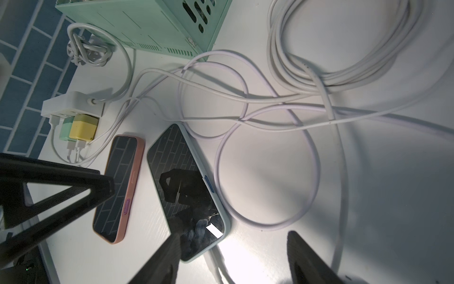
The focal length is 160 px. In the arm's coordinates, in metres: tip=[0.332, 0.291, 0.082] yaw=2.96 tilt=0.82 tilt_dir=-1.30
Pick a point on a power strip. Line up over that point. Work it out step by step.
Power strip: pixel (71, 107)
Spot straight below the gripper: (259, 219)
Gap right in the picture ≈ -0.324 m
Gap up in the picture ≈ 0.157 m
Picture right, in the arm's axes = (cos(yaw), sin(yaw)) = (cos(2.96), sin(2.96)) = (-0.984, 0.181)
Picture up, in the arm's axes = (-sin(yaw), cos(yaw)) = (-0.181, -0.984)
Move = gap right × picture right + gap up × picture up = -0.324 × (-0.984, 0.181) + 0.157 × (-0.181, -0.984) = (0.290, -0.213) m
Target = tip + move = (0.332, 0.291) + (0.290, -0.213) = (0.622, 0.078) m
Length of the move = √(0.290² + (-0.213)²) = 0.360 m
Already lined up (within 0.02 m)? 0.360 ≥ 0.02, so no
